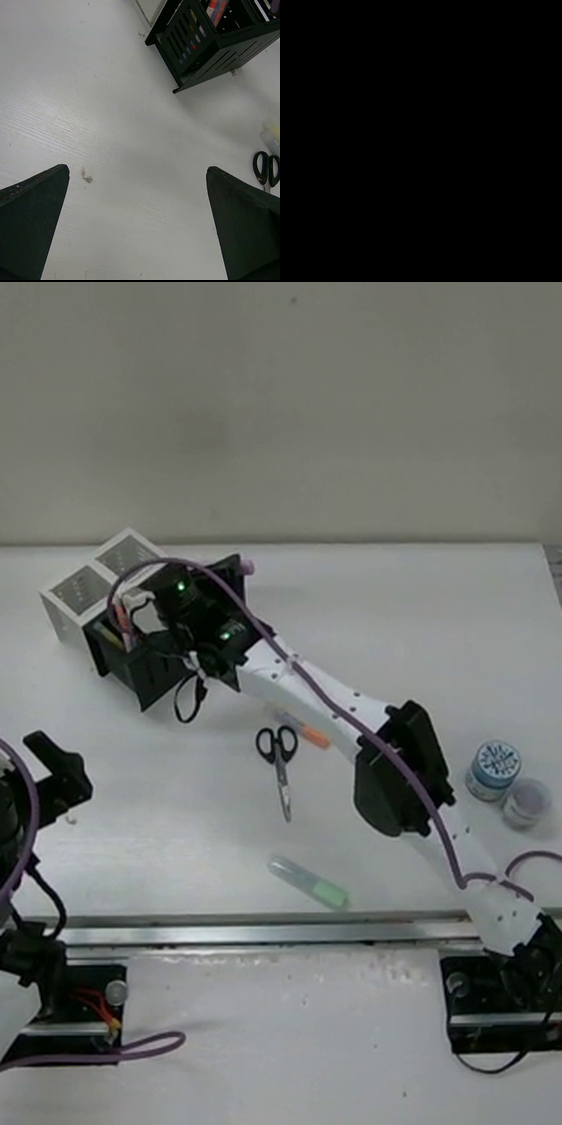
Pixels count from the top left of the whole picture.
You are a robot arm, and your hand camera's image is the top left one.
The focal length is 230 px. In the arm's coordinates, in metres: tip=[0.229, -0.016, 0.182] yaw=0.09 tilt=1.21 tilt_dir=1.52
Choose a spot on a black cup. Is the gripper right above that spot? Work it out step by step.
Black cup: pixel (193, 52)
Spot straight below the gripper: (95, 193)
Gap right in the picture ≈ 0.116 m
Gap up in the picture ≈ 0.197 m
Picture right, in the arm's axes = (cos(yaw), sin(yaw)) = (cos(0.09), sin(0.09)) = (0.996, 0.090)
Picture up, in the arm's axes = (-sin(yaw), cos(yaw)) = (-0.090, 0.996)
Move = gap right × picture right + gap up × picture up = 0.116 × (0.996, 0.090) + 0.197 × (-0.090, 0.996) = (0.098, 0.207) m
New position = tip + move = (0.229, -0.016) + (0.098, 0.207) = (0.327, 0.191) m
Distance to move = √(0.098² + 0.207²) = 0.229 m
Lined up (within 0.02 m)? 0.229 ≥ 0.02, so no
